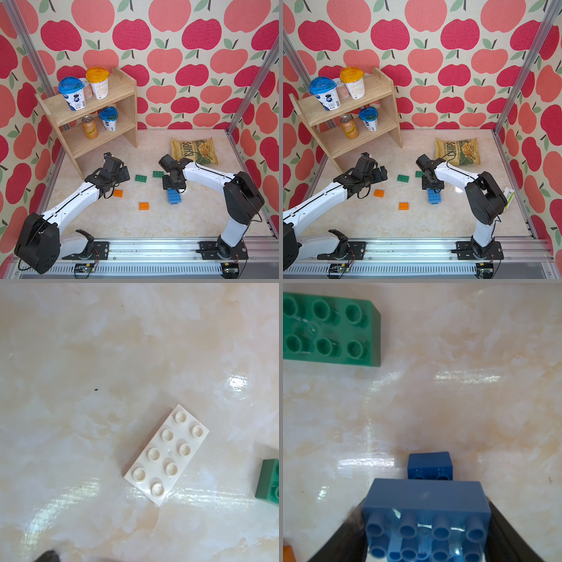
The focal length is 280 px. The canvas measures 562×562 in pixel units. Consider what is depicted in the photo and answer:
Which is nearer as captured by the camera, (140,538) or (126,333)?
(140,538)

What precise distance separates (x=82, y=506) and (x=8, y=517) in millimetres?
46

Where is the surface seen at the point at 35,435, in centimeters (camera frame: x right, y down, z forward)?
(-7.0, 0.8, 21.6)

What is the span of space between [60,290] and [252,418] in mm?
189

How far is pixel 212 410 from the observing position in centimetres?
22.8

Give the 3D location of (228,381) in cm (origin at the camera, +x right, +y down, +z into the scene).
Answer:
(8.0, -3.4, 23.3)

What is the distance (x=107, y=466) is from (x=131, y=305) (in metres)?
0.127

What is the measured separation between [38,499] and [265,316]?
0.790 ft

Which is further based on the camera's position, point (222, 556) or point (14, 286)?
point (14, 286)

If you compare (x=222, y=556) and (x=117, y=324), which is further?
(x=117, y=324)

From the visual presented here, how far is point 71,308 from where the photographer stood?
0.233m

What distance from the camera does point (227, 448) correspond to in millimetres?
224

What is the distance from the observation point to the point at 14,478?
21.1 cm

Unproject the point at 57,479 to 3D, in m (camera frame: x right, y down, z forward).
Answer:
(-0.054, 0.037, 0.213)

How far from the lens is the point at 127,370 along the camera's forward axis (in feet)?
0.750

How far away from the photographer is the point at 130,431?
0.221 meters

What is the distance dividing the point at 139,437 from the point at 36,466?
0.238 ft

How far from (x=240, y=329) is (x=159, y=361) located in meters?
0.085

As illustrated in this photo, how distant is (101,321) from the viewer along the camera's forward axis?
0.233m

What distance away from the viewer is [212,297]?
0.804ft

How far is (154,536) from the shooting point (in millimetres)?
210
